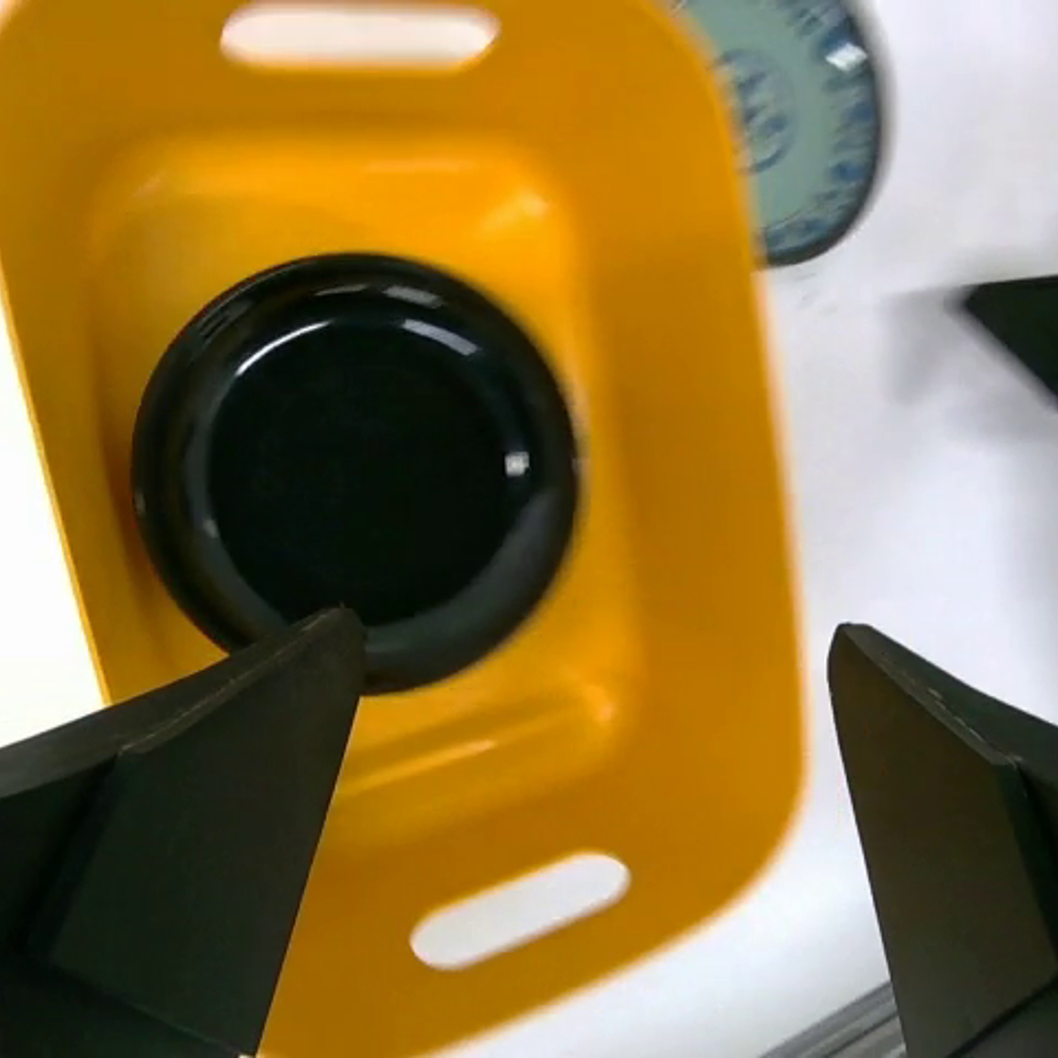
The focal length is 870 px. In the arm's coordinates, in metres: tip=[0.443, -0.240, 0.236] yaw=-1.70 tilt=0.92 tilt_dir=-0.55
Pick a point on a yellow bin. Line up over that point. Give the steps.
Yellow bin: pixel (554, 170)
Spot straight below the gripper: (377, 554)
Gap right in the image ≈ 0.076 m
Gap up in the image ≈ 0.151 m
Image right, in the arm's axes = (cos(yaw), sin(yaw)) = (cos(-1.70), sin(-1.70)) = (-0.129, -0.992)
Image up, in the arm's axes = (-sin(yaw), cos(yaw)) = (0.992, -0.129)
Move = gap right × image right + gap up × image up = 0.076 × (-0.129, -0.992) + 0.151 × (0.992, -0.129) = (0.140, -0.095) m
New position = tip + move = (0.443, -0.240) + (0.140, -0.095) = (0.583, -0.335) m
Distance to move = √(0.140² + (-0.095)²) = 0.169 m
Lined up already (within 0.02 m)? 0.169 ≥ 0.02, so no
